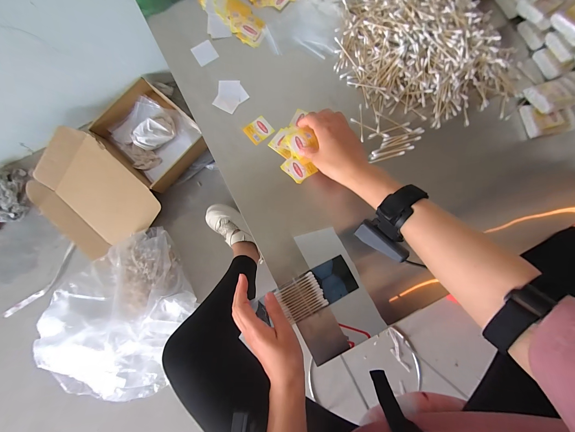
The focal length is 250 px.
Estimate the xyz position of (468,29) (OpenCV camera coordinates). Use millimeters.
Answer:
(280, -290, 387)

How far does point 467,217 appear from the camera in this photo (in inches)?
37.62

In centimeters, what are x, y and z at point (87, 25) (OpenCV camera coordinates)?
(-63.8, -61.0, 79.6)

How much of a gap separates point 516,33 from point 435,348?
84.9 centimetres

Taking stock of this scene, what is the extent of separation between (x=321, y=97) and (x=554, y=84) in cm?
39.2

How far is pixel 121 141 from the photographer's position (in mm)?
924

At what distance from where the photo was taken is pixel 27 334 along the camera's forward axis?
0.893 m

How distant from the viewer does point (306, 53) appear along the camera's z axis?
451 millimetres

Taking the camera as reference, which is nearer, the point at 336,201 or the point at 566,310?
the point at 566,310

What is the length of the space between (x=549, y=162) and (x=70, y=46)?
1.376m

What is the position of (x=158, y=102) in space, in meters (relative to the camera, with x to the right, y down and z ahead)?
(-0.485, -0.425, 0.935)

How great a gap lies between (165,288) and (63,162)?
573mm

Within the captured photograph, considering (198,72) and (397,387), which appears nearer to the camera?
(198,72)

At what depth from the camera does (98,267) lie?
737 millimetres

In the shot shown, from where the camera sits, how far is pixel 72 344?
0.623 m

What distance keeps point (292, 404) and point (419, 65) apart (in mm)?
537

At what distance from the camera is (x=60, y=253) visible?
2.885 ft

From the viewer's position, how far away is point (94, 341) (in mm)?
648

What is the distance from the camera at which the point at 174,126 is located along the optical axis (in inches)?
35.67

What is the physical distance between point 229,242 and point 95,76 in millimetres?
803

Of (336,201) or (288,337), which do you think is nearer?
(288,337)

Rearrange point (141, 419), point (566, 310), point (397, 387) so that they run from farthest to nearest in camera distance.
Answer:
point (141, 419), point (397, 387), point (566, 310)

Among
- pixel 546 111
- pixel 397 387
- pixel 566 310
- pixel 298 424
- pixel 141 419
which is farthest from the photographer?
pixel 141 419
